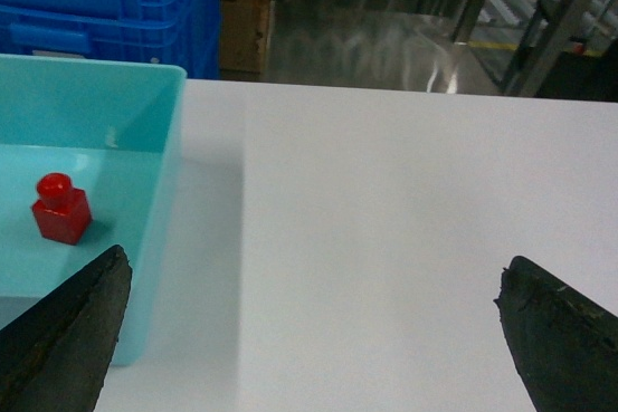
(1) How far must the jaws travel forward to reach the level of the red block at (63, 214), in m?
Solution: 0.203 m
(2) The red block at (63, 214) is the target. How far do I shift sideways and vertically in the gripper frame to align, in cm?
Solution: left 17.0 cm, down 13.4 cm
